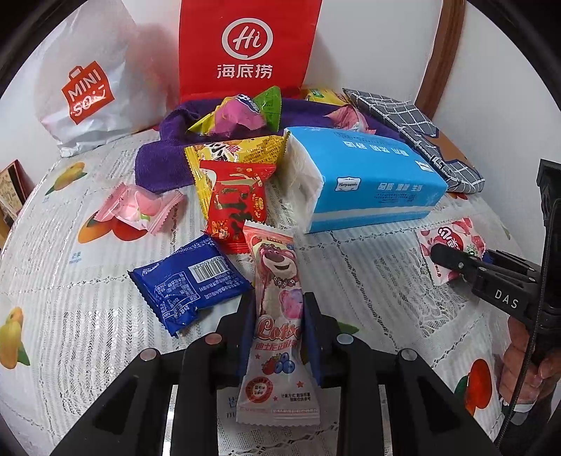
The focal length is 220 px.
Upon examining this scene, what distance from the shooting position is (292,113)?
34.0 centimetres

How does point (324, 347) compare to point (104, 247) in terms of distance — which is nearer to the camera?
point (324, 347)

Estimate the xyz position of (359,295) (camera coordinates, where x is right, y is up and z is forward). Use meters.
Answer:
(0.057, -0.035, 0.138)

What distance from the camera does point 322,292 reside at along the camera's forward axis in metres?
0.137

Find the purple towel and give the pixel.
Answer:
(158, 165)

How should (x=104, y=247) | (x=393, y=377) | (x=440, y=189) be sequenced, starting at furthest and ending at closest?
(x=440, y=189) → (x=104, y=247) → (x=393, y=377)

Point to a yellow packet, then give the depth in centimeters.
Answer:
(238,151), 15.4 centimeters

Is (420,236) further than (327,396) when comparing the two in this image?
Yes

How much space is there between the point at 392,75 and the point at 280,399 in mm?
718

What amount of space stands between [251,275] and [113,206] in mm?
128

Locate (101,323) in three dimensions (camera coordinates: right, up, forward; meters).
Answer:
(-0.114, -0.052, 0.098)

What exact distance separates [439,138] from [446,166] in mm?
237

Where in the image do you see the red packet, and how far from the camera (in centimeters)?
[238, 207], 13.8 centimeters

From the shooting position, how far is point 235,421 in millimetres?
77

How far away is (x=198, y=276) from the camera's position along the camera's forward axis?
0.117m

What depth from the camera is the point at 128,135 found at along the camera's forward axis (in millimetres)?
268

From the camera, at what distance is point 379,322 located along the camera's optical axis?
12.4 centimetres

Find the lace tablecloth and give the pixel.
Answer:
(70, 316)

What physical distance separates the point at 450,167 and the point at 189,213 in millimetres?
473

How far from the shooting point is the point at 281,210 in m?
0.182

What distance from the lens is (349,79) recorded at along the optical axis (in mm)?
412
